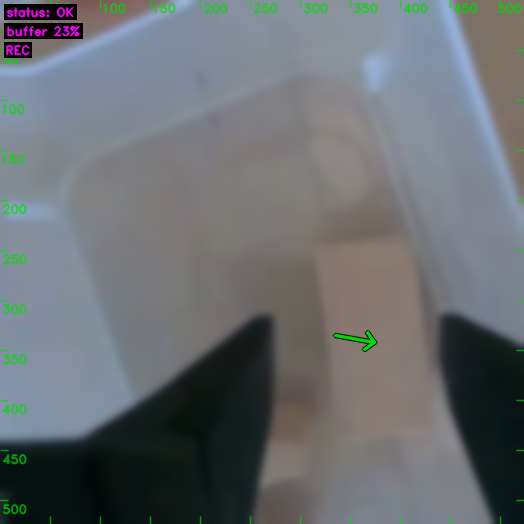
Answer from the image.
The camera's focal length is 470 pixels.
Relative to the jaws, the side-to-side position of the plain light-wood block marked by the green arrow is 0.3 inches to the right.
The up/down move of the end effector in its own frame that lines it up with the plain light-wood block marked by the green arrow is 0.8 inches down.
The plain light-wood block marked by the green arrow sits 5.8 inches from the camera.
